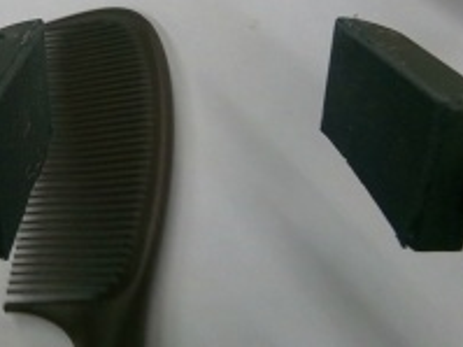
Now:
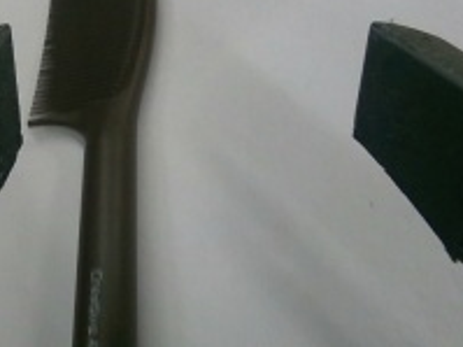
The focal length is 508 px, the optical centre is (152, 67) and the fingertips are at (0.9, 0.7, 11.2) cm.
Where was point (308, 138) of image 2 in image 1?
out of view
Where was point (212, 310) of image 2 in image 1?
out of view
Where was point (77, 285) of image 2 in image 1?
out of view
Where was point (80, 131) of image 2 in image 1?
[68, 335]
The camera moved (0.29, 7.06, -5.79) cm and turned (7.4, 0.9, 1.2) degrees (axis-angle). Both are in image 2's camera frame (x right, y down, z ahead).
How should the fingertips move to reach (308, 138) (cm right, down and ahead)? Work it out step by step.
Match in image 1: out of view, so can't triangulate
Depth ≈ 17.3 cm
Right of the camera = (x − centre x) × depth ÷ focal length = (308 − 152) × 17.3 ÷ 508 = 5.3 cm
Down from the camera = (y − centre y) × depth ÷ focal length = (138 − 67) × 17.3 ÷ 508 = 2.4 cm
Offset = (right, down, depth) − fingertips = (5.3, 2.4, 17.3) − (0.9, 0.7, 11.2) = (4.4, 1.7, 6.1) cm
Is that point where the fingertips would close? no
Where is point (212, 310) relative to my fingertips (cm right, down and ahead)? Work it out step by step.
Match in image 1: out of view, so can't triangulate
Depth ≈ 15.2 cm
Right of the camera = (x − centre x) × depth ÷ focal length = (212 − 152) × 15.2 ÷ 508 = 1.8 cm
Down from the camera = (y − centre y) × depth ÷ focal length = (310 − 67) × 15.2 ÷ 508 = 7.3 cm
Offset = (right, down, depth) − fingertips = (1.8, 7.3, 15.2) − (0.9, 0.7, 11.2) = (0.9, 6.6, 4.0) cm
Is that point where the fingertips would close? no
